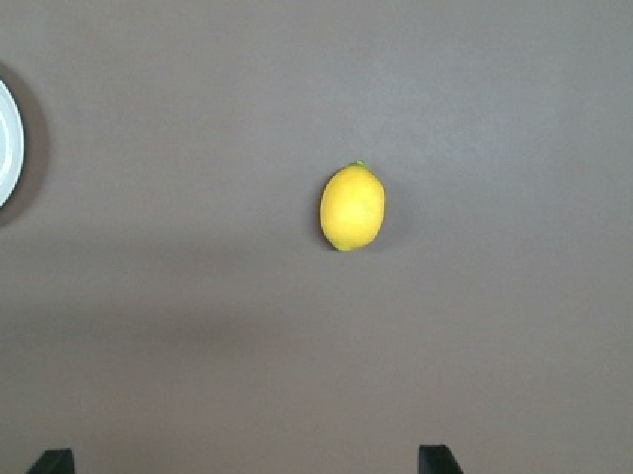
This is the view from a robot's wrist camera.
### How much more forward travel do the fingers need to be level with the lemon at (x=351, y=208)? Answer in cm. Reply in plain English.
The lemon at (x=351, y=208) lies ahead of the gripper tips, along the gripper axis, by 41.2 cm.

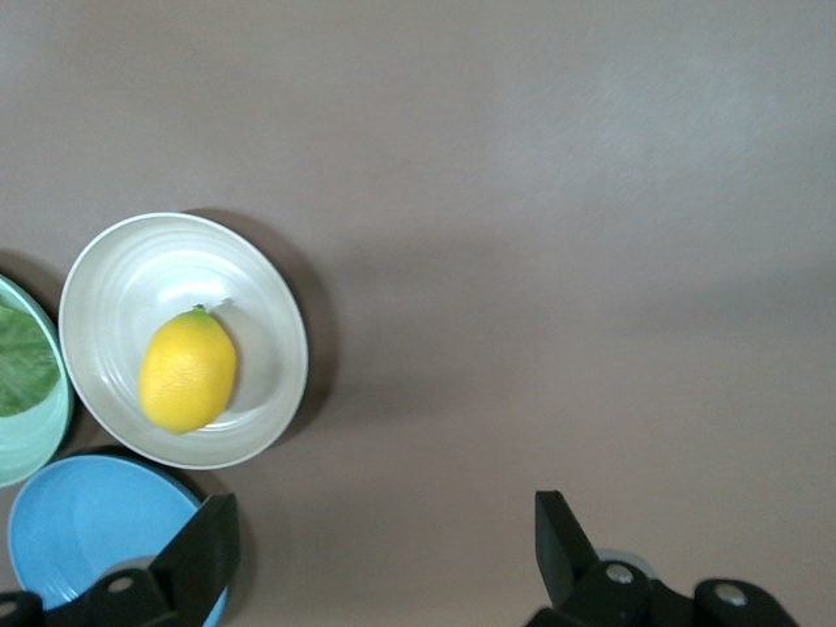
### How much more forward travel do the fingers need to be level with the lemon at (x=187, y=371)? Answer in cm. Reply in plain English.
The lemon at (x=187, y=371) lies ahead of the gripper tips, along the gripper axis, by 17.9 cm.

